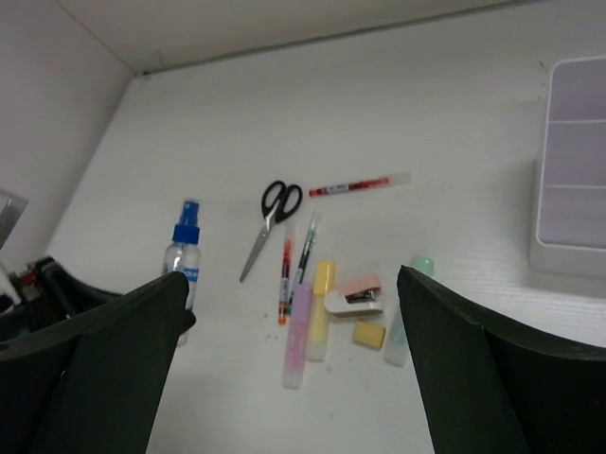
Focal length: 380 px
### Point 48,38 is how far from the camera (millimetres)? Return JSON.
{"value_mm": 754}

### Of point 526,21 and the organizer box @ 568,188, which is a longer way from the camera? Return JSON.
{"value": "point 526,21"}

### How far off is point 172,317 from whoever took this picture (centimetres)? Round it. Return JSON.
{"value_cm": 13}

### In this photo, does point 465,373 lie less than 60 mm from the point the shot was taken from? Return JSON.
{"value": false}

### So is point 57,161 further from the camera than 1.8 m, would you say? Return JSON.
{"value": false}

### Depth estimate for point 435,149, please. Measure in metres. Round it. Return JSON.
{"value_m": 0.48}

